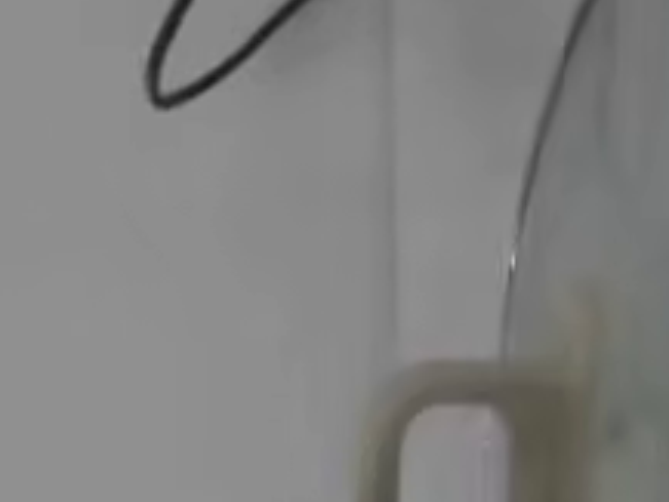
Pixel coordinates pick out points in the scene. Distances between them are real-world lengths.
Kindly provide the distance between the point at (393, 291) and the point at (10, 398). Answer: 8.3 inches
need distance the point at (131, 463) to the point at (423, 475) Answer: 6.2 inches
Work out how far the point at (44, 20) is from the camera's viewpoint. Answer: 20.3 inches
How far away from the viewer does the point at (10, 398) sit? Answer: 20.6 inches
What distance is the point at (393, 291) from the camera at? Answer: 21.5 inches
